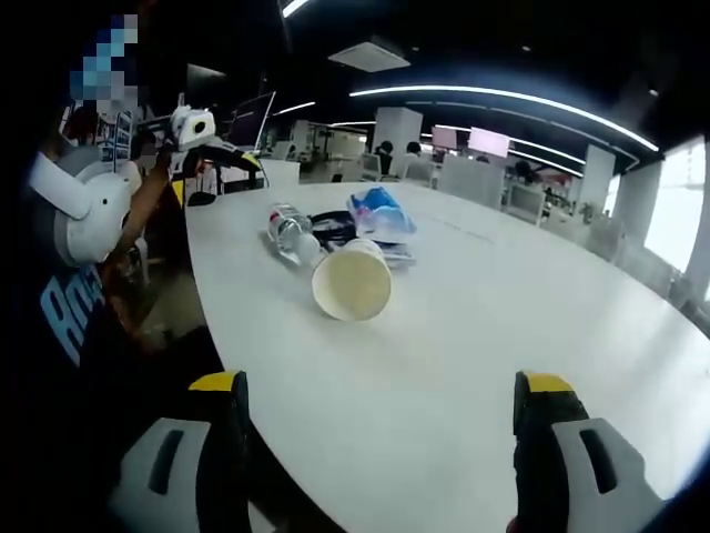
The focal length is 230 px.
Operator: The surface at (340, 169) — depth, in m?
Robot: Around 4.85 m
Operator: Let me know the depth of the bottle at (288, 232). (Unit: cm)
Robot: Around 30 cm
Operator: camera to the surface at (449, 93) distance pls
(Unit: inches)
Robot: Around 144 in
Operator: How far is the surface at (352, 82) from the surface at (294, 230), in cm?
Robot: Around 523 cm
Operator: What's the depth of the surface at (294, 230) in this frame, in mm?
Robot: Around 300 mm
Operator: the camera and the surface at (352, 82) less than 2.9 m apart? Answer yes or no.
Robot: No
